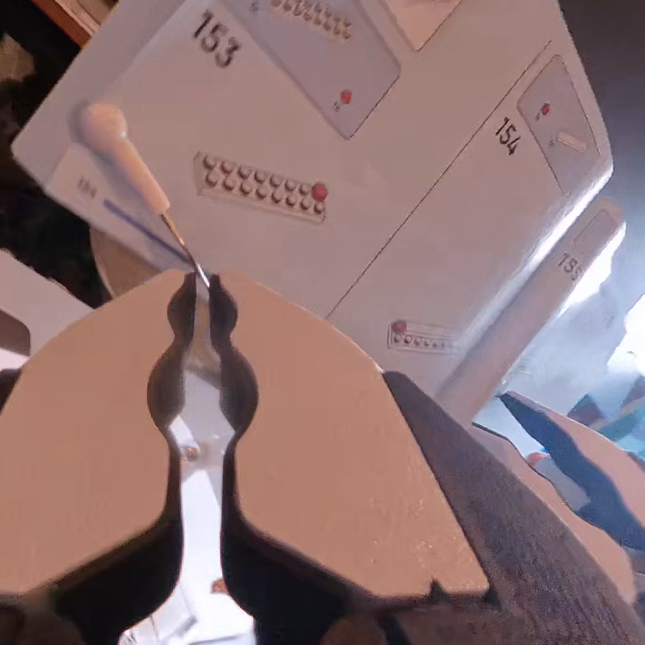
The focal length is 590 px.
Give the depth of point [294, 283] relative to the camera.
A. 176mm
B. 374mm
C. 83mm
A.
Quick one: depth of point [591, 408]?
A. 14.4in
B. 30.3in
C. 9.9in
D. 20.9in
B.
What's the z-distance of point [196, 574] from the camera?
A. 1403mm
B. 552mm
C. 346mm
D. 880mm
C.
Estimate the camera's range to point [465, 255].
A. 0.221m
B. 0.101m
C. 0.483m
A.
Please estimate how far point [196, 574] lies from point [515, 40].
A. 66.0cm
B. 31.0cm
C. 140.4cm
B.
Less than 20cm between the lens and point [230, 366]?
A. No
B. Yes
B.
